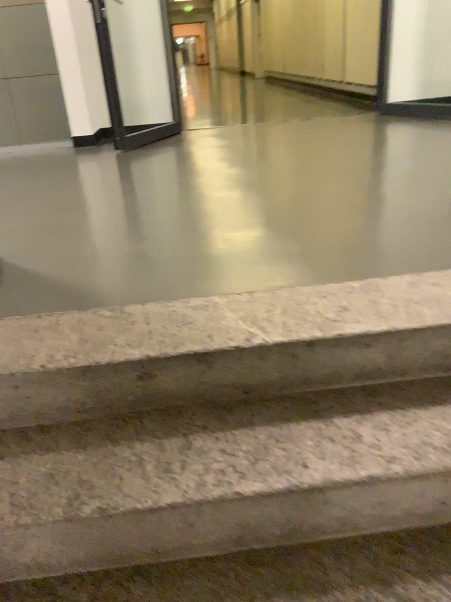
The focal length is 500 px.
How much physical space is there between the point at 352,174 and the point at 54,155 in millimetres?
2627

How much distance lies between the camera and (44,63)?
406 centimetres

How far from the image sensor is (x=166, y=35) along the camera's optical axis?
433 cm

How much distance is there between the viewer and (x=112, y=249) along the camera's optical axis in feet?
6.19

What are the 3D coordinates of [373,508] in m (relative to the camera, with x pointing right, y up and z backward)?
(0.31, -0.44, -1.02)

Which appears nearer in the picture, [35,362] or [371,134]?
[35,362]

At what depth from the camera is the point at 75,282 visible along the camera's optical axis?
1630 mm

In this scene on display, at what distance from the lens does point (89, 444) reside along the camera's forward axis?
114 cm

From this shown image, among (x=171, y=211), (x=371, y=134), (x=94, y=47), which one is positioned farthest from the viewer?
(x=94, y=47)

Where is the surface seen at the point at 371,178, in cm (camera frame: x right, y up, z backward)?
(73, 58, -248)

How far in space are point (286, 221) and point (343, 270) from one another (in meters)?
0.53

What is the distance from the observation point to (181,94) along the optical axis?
4594mm

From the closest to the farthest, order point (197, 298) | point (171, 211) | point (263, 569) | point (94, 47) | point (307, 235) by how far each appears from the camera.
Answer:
point (263, 569) < point (197, 298) < point (307, 235) < point (171, 211) < point (94, 47)

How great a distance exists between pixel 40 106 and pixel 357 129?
2.64 meters

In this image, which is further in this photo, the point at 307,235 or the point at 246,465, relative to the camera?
the point at 307,235

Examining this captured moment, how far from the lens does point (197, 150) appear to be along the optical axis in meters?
3.59

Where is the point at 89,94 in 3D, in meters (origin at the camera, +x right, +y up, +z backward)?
(-1.14, 1.68, -4.18)

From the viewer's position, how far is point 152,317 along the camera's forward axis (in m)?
1.36

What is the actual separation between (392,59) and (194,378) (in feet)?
14.4

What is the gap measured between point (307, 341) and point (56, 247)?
1201 millimetres

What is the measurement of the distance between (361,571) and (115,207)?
6.31ft

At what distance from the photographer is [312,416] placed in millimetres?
1178

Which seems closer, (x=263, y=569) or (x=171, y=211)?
(x=263, y=569)
